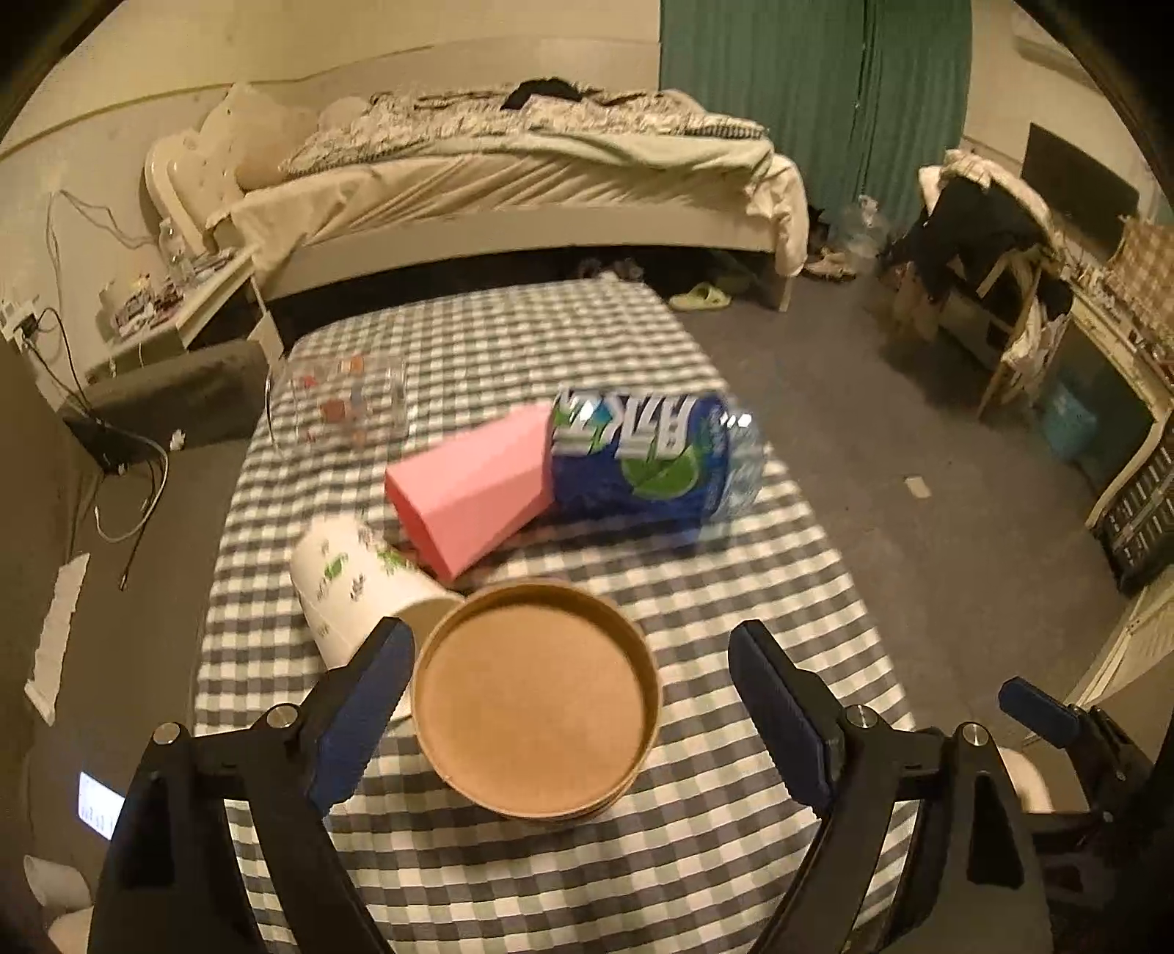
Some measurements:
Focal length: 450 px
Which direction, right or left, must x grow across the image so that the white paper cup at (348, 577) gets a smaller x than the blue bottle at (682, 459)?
right
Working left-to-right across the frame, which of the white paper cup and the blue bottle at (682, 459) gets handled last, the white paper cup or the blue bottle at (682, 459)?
the blue bottle
